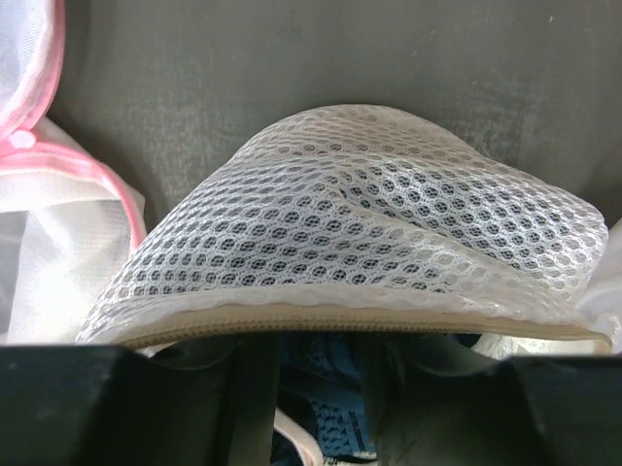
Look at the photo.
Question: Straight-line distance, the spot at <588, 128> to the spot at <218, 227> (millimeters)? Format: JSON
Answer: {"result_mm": 172}

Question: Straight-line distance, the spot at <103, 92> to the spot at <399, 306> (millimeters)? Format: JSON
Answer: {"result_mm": 170}

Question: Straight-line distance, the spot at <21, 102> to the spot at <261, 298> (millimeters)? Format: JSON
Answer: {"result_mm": 142}

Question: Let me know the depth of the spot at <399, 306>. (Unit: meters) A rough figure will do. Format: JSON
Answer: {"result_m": 0.08}

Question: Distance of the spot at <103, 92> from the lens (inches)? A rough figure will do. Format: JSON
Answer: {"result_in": 7}

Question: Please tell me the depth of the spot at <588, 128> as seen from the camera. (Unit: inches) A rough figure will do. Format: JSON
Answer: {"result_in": 7}

